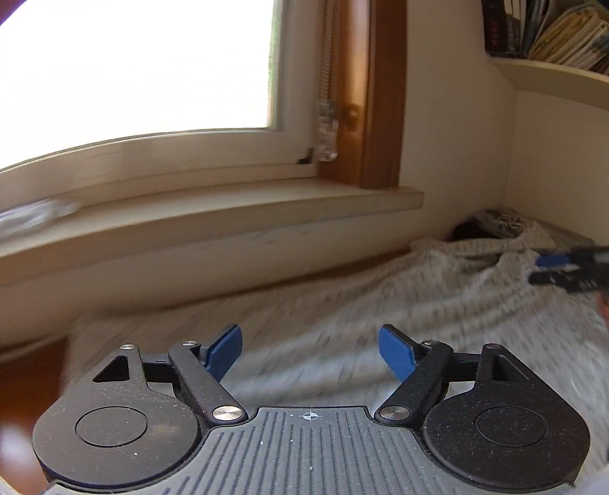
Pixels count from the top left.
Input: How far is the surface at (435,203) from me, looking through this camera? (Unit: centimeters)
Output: 50.4 centimeters.
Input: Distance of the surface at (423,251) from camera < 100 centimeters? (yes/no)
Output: Yes.
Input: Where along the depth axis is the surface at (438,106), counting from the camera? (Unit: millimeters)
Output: 419 millimeters.
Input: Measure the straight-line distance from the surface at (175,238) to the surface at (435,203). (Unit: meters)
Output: 0.455 meters.
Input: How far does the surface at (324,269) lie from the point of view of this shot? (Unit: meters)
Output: 0.408 meters.
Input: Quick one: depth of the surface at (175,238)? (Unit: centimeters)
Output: 24.2 centimeters.
